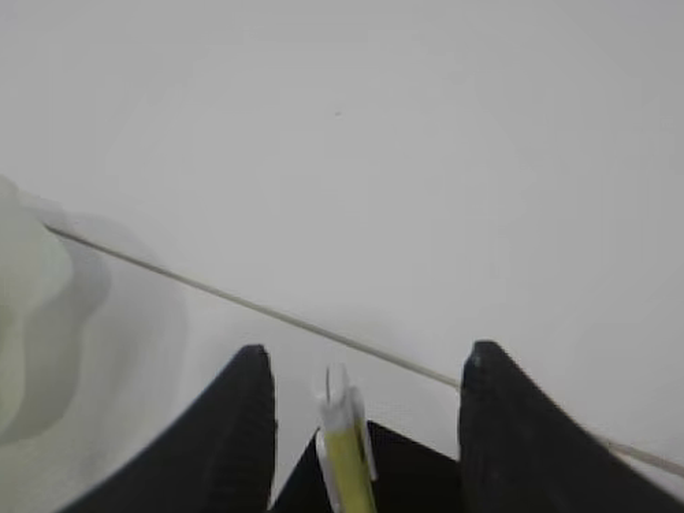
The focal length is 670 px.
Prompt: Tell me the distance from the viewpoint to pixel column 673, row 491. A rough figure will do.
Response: 0.28 metres.

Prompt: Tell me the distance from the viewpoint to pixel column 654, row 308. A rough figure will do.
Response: 0.34 metres.

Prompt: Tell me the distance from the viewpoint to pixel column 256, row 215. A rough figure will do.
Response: 0.39 metres.

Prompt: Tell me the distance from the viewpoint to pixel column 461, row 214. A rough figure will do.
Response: 0.39 metres.

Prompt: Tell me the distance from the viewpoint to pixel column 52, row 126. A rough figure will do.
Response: 0.46 metres.

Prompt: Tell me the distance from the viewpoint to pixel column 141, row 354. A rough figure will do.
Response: 0.33 metres.

